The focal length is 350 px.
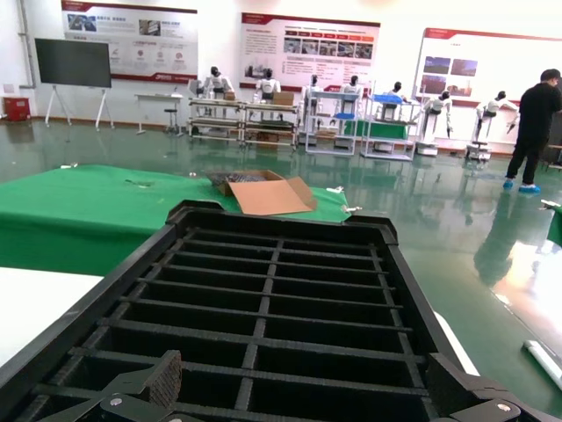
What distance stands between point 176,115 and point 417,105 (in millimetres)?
4723

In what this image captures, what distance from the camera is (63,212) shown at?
3.149ft

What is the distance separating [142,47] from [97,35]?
92.9cm

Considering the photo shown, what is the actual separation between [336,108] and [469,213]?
348.7 centimetres

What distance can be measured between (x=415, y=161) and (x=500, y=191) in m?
1.84

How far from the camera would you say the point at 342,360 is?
0.30m

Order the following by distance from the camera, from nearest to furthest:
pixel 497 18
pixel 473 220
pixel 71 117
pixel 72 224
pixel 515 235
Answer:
pixel 72 224 < pixel 515 235 < pixel 473 220 < pixel 497 18 < pixel 71 117

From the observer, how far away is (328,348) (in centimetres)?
30.8

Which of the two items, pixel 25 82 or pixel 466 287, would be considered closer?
pixel 466 287

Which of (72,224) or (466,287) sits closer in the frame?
(72,224)

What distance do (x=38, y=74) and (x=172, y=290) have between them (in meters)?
8.38

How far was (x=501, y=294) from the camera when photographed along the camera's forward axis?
2.34 meters

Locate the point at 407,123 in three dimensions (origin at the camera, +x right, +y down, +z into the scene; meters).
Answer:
(2.324, -1.667, 6.376)

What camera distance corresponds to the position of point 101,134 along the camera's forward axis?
6.51 meters

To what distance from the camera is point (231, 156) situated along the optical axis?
5588 millimetres

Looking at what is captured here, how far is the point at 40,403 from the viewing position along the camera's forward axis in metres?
0.24

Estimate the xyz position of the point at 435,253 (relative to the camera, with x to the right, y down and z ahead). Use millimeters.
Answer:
(1269, 336, 2858)

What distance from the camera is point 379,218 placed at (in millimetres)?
539

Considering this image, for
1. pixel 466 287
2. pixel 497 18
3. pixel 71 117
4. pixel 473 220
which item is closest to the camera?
pixel 466 287

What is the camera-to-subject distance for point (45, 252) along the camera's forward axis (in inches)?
37.10

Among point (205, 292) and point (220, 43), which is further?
point (220, 43)

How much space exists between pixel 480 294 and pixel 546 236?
1.81 meters

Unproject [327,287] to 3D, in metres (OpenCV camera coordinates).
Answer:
(0.054, 0.088, 0.411)
